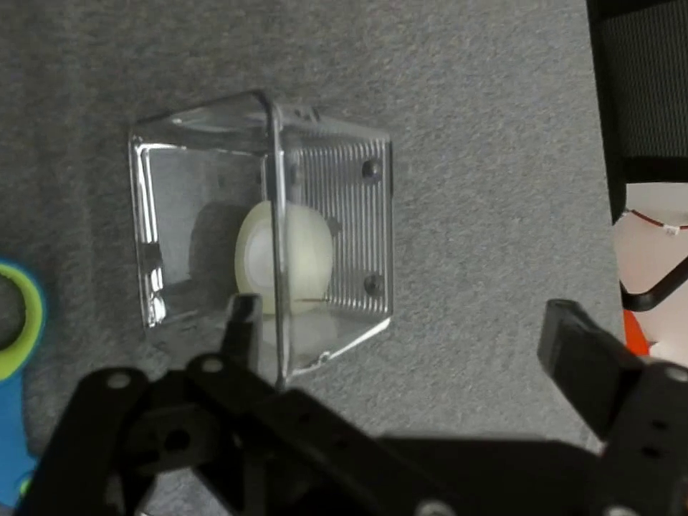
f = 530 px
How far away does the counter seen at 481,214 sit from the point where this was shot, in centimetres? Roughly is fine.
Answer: about 41 centimetres
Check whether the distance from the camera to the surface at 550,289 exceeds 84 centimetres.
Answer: no
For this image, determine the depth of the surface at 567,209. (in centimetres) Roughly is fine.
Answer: about 49 centimetres
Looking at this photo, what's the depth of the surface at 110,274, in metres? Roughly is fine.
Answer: about 0.23 metres
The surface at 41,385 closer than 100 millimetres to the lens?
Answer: no
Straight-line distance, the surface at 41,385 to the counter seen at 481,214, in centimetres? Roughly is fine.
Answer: about 31 centimetres
